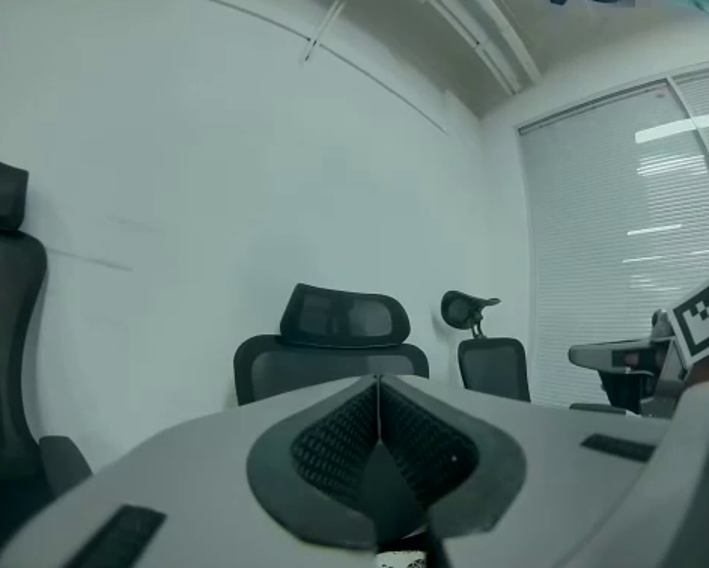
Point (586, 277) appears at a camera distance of thirty-one inches.
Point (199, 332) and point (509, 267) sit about fifty-six inches from each other.
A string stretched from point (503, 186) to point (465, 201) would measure fourteen inches.
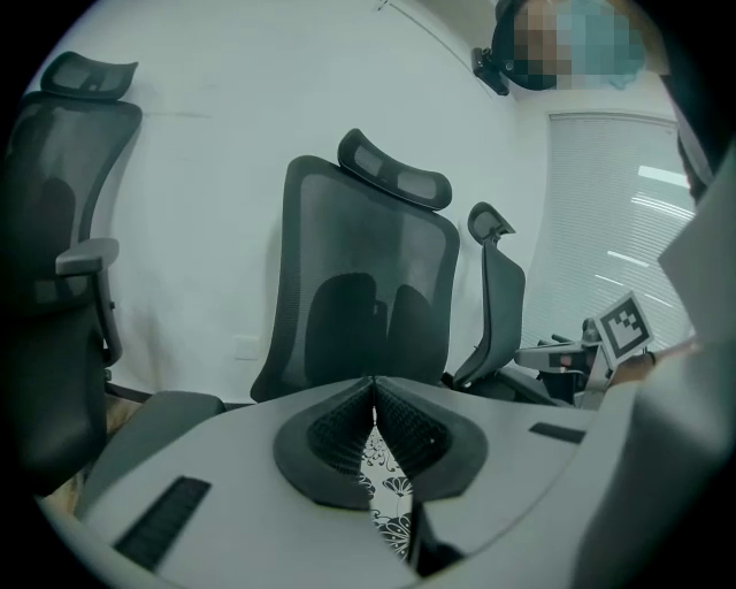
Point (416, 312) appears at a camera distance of sixteen inches.
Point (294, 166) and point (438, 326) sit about twenty inches from each other.
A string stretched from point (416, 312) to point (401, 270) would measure four inches.
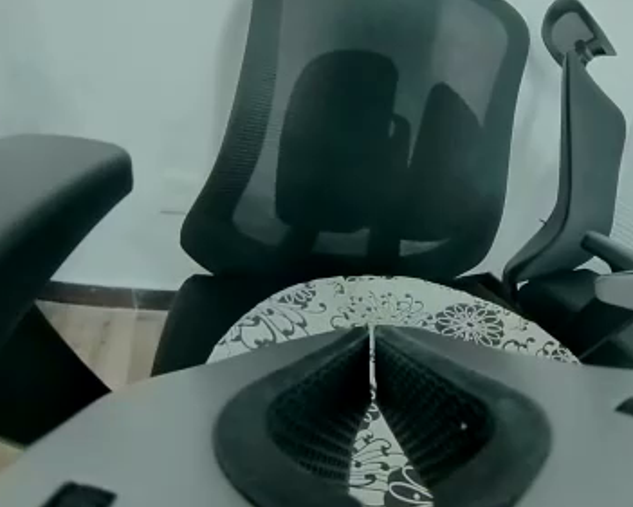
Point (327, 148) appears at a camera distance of twelve inches.
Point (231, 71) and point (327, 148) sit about twelve inches from each other.
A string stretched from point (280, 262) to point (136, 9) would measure nineteen inches.
